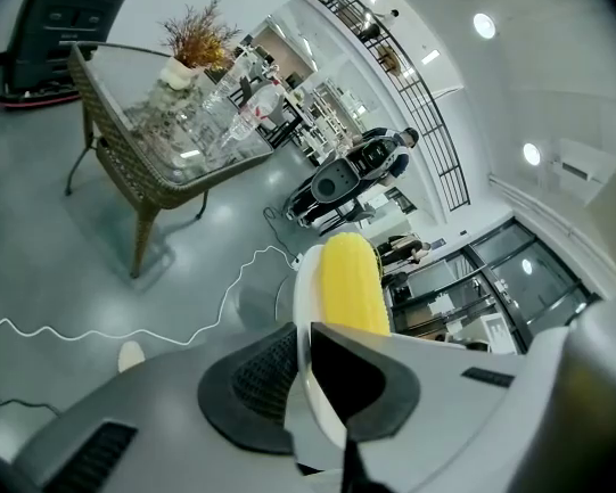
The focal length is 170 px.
Looking through the camera, the corn at 350,284 is about 0.13 metres away.
In the real scene, the spot at 302,238 and the corn at 350,284 are separated by 1.82 metres, point to point.
The 3D distance between the spot at 423,322 and the spot at 298,137 comes to 5.27 metres.
The depth of the spot at 328,111 is 3.48 metres.
